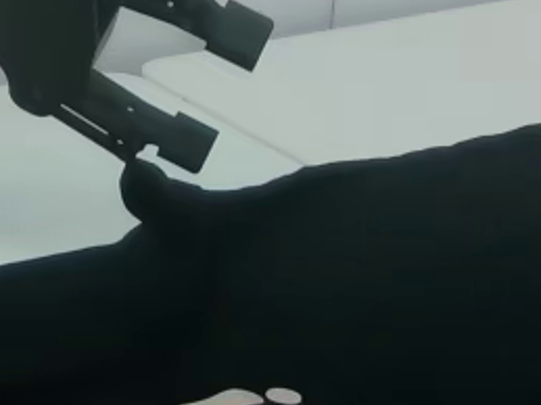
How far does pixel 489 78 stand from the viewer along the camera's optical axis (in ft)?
2.932

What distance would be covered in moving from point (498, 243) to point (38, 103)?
23.6cm

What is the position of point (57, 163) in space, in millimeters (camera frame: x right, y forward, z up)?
(-121, 719, 23)

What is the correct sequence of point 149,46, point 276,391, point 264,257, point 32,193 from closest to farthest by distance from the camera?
point 276,391, point 264,257, point 32,193, point 149,46

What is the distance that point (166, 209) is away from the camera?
0.620 metres

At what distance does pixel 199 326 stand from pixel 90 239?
0.378ft

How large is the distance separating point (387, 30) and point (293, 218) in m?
0.397

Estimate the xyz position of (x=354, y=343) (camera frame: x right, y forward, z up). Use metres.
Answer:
(0.035, 0.527, -0.058)

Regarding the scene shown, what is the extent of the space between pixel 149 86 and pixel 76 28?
341mm

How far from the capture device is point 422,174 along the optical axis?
2.313 ft

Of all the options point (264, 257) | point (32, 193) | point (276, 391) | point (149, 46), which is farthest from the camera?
point (149, 46)

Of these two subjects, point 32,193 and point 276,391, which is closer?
point 276,391

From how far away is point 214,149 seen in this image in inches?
29.47

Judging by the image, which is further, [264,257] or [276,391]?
[264,257]

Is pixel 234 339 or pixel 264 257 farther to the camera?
pixel 264 257

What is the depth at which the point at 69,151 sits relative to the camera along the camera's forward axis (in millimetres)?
737

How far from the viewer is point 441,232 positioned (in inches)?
25.05

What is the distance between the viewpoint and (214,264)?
0.588 m

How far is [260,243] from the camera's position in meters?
0.613

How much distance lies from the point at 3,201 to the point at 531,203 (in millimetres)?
275

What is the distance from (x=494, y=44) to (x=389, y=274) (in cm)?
41.9

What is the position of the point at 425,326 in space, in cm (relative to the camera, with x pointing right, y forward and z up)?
(6.5, 54.4, -5.3)

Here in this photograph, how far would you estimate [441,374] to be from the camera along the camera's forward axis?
506 millimetres
